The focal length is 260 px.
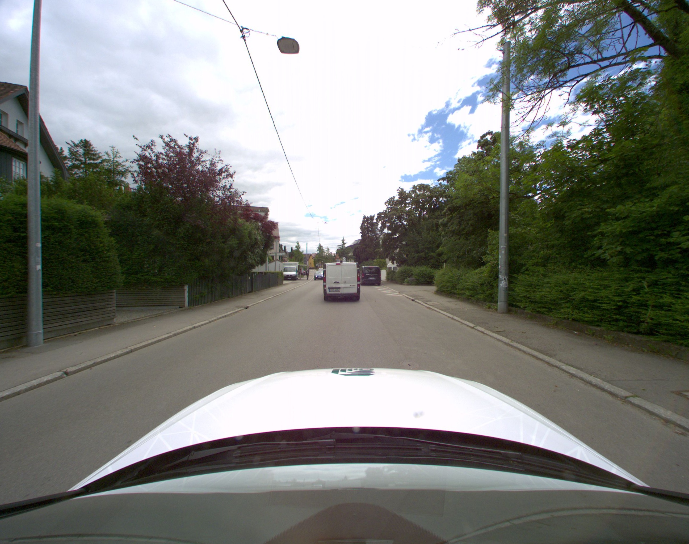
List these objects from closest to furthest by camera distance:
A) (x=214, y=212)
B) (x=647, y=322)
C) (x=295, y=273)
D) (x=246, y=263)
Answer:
1. (x=647, y=322)
2. (x=214, y=212)
3. (x=246, y=263)
4. (x=295, y=273)

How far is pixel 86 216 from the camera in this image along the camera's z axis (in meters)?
6.45

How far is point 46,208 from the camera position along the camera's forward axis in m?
5.58

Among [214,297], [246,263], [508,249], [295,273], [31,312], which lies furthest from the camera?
[295,273]

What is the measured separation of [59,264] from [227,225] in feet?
20.9

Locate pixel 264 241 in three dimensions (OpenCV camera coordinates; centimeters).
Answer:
(-585, -198, 1784)

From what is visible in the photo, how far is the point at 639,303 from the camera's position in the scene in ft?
16.4

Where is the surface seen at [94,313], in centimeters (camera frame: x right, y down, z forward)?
(-660, 108, 667)

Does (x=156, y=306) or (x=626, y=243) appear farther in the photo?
(x=156, y=306)

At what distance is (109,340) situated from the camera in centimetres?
576

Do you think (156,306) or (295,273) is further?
(295,273)

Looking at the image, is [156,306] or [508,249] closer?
[508,249]

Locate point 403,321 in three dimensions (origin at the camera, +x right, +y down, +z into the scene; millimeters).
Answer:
(1631, 1504, 7701)

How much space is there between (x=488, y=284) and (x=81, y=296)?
12.9 metres

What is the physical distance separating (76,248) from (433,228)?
1020 inches

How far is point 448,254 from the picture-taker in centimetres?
1444

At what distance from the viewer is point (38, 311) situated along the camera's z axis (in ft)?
17.2

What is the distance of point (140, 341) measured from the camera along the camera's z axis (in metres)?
5.76

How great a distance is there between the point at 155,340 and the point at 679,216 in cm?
1084

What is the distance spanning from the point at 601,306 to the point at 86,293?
474 inches

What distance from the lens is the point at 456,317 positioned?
27.2 feet

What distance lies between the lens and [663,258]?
474 cm

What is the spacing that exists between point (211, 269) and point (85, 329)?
18.7 feet
